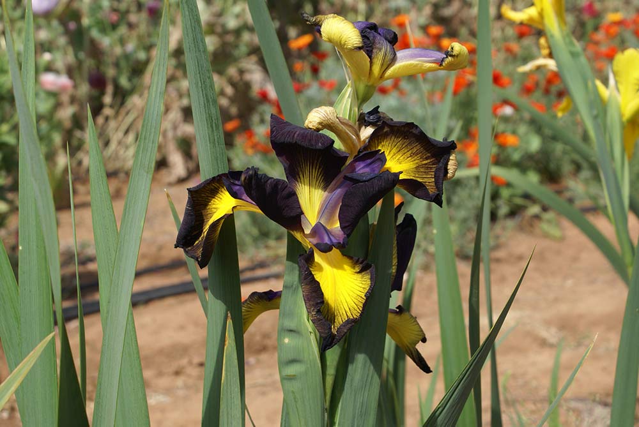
Input: How much jaw opening does the veined yellow petal seen at column 334, row 291 require? (Unit: millimeters)
Output: 28 millimeters
Input: How far should the jaws open to grab the iris standard petal seen at column 307, row 163? (Unit: millimeters)
Output: 26 millimeters
Input: the iris flower seen at column 321, row 206 how wide
(Unit: millimeters)
Output: 119 millimeters
Input: How broad is the yellow iris petal seen at column 207, row 217? (Unit: millimeters)
Output: 31 millimeters
Input: Looking at this photo, what's the depth of the iris standard petal seen at column 307, row 163? (Unit: millimeters)
Output: 439 millimeters
